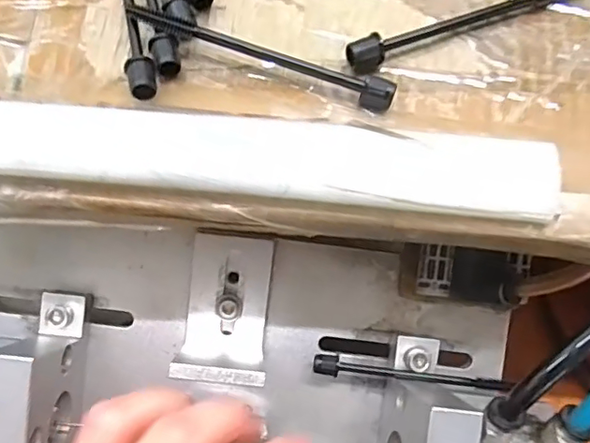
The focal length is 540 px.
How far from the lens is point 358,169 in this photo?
182 mm

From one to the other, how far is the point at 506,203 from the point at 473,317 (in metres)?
0.102

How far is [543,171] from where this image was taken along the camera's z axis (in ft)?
0.619

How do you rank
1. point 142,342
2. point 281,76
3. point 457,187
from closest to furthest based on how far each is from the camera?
point 457,187
point 281,76
point 142,342

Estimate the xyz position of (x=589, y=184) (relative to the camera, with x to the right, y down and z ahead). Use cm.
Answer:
(10.1, -1.2, 19.6)

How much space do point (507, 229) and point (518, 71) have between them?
63 mm

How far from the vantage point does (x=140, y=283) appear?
0.852 ft

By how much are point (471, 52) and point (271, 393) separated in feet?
0.562

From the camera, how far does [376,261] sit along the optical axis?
269mm

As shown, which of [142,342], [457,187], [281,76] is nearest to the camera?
[457,187]

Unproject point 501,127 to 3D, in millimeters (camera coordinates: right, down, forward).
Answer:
(73, -32, 202)

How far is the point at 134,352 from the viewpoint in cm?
25.3

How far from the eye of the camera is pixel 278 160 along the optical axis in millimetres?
183

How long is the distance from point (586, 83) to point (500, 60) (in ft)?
0.105

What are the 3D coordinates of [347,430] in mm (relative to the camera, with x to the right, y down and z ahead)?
(26, 103, 259)

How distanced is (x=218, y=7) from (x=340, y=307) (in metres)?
0.143

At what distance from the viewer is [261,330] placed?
0.257m

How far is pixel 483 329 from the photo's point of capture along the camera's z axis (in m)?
0.268

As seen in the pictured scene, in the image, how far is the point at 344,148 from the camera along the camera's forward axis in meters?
0.184

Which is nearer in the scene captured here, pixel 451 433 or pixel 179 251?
pixel 451 433

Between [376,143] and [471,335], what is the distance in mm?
131

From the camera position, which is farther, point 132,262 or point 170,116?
point 132,262

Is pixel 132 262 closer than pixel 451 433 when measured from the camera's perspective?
No
